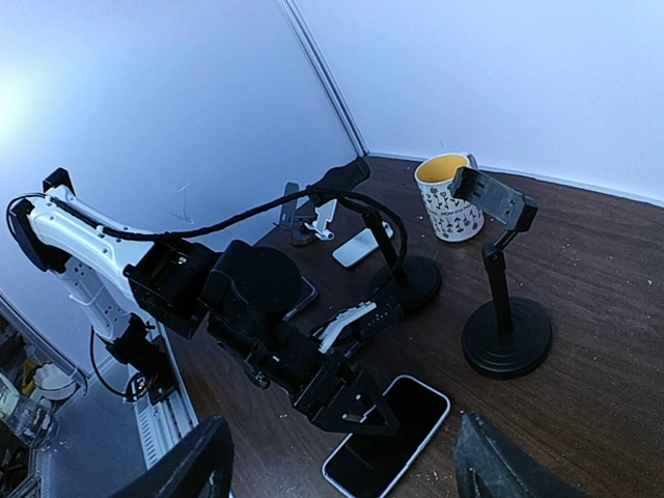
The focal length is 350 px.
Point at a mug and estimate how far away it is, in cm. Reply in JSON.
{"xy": [458, 220], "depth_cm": 51.3}
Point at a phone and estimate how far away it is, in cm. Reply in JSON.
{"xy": [365, 466], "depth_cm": 32.8}
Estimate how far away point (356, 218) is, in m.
0.738
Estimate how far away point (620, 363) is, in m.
0.280
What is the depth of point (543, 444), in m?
0.268
